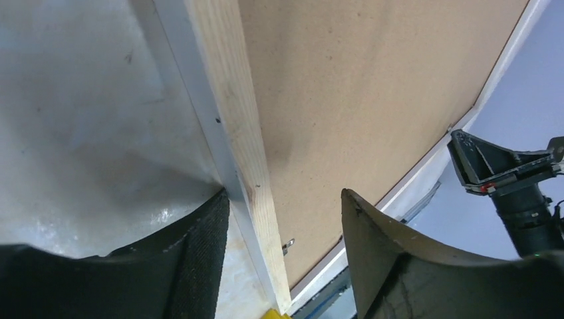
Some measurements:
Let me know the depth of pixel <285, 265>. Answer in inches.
10.4 in, roughly.

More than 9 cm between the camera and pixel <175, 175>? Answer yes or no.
Yes.

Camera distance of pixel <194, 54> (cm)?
The depth is 8.7 cm.

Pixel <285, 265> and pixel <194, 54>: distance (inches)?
8.7 in or so.

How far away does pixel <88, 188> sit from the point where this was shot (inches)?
Looks like 3.7 in.

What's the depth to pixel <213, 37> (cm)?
It's 8.9 cm away.

